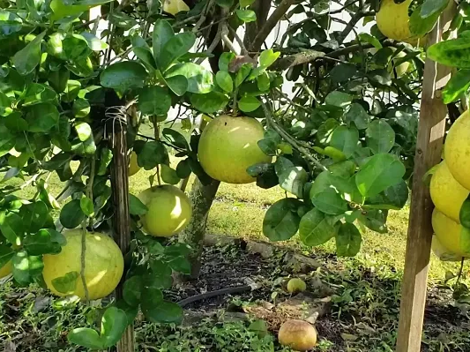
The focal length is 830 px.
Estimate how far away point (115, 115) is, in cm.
160.5
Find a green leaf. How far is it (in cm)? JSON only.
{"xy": [458, 53], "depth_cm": 125.0}
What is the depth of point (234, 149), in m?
1.599
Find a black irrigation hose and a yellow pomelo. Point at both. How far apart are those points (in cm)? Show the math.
Black irrigation hose: pixel (216, 294), depth: about 280.9 cm
Yellow pomelo: pixel (94, 265), depth: about 156.1 cm
Gap across the image: about 34.1 cm
Depth gap = 280.9 - 156.1 = 124.8 cm
Distance = sqrt(gap across the image^2 + depth gap^2) = sqrt(34.1^2 + 124.8^2) = 129.4 cm
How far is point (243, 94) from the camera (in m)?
1.578
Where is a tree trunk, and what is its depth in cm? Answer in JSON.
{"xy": [198, 222], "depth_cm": 275.9}
